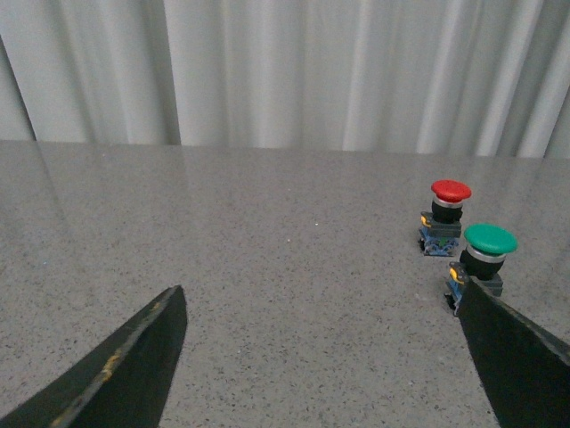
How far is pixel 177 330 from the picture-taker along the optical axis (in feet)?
0.30

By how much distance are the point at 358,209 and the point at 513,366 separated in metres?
0.40

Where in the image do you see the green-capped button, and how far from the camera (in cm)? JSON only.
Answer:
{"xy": [484, 253], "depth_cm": 27.4}

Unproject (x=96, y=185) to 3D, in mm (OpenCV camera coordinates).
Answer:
(-287, -51, 539)

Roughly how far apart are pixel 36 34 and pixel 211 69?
1.003 ft

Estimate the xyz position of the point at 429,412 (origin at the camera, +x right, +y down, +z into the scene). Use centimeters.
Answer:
(9.5, 12.6, 23.0)

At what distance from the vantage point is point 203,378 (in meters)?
0.25

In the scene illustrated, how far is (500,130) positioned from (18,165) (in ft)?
2.85

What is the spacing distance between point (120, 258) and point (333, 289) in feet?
0.74

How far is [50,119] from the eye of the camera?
696 mm

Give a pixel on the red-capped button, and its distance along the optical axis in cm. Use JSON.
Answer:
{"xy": [446, 215], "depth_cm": 36.0}

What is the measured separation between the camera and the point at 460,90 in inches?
25.11

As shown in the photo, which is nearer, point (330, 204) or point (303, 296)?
point (303, 296)

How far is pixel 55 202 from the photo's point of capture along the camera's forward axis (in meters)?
0.49

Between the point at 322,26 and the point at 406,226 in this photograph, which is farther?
the point at 322,26

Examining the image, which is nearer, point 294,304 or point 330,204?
point 294,304

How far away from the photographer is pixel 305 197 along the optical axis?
1.664ft

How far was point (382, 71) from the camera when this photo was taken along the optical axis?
0.62m

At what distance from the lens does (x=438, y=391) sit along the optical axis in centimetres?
24.2
